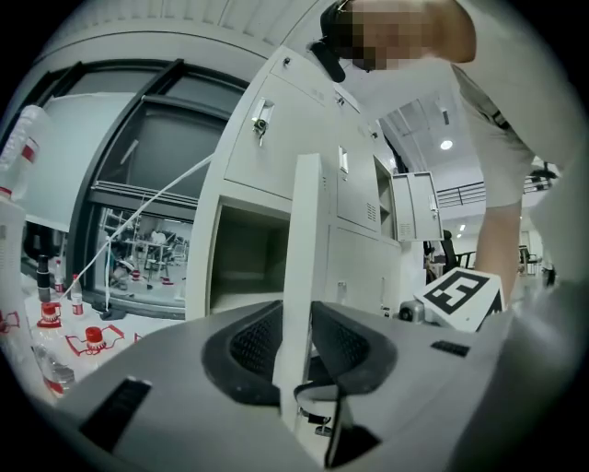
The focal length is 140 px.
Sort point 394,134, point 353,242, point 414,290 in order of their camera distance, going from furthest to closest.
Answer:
1. point 394,134
2. point 414,290
3. point 353,242

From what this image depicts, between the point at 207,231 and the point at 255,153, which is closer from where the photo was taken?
the point at 207,231

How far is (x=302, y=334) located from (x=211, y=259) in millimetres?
179

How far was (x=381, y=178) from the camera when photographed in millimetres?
781

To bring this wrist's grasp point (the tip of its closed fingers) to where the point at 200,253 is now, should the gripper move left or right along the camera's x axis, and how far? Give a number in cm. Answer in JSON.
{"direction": "left", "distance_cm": 15.9}

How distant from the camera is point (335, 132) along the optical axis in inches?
16.86

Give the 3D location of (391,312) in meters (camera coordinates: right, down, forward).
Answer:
(0.491, 0.401, 0.580)

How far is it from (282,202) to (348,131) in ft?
1.620

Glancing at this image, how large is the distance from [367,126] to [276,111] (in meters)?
0.678

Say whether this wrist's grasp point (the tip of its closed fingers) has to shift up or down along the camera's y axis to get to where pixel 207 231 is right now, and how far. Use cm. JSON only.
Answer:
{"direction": "up", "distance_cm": 5.8}

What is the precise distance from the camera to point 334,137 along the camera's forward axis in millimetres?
418

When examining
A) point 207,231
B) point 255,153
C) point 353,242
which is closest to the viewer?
point 207,231

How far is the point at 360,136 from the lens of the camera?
55.3cm

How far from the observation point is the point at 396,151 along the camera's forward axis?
3.960 m

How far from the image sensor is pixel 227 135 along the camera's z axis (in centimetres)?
22.2

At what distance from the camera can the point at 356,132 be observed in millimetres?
537

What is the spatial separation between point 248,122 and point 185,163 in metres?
0.940

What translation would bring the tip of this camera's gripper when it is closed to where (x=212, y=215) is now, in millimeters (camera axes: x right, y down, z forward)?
(-145, -85, 94)

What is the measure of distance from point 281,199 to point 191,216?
765 mm

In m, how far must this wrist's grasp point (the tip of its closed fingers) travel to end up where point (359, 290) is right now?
0.381

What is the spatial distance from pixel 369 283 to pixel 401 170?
5674 mm

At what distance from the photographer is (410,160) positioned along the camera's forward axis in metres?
4.131

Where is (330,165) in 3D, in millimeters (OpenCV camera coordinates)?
(102, -206, 382)

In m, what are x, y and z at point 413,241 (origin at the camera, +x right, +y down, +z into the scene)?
(0.704, 0.045, 0.689)

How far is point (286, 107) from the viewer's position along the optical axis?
31.1 centimetres

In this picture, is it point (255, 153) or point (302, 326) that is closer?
point (302, 326)
